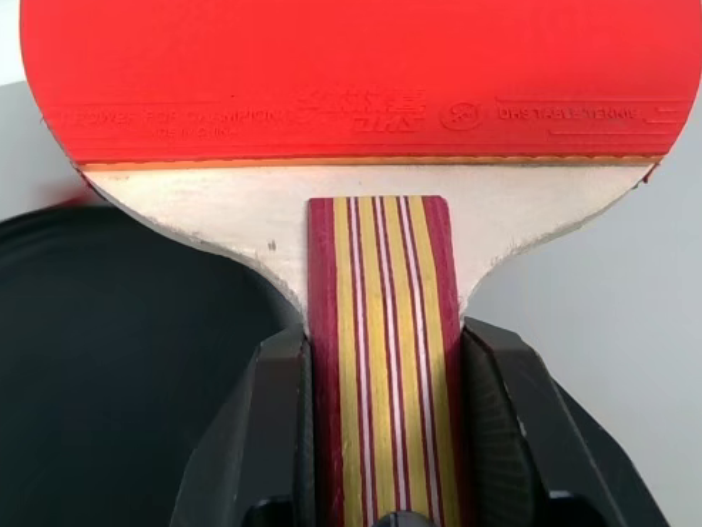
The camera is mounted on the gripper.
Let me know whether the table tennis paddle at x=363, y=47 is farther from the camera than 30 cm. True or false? false
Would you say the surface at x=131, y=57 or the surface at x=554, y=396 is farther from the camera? surface at x=131, y=57
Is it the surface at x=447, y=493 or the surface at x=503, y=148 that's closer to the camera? surface at x=447, y=493
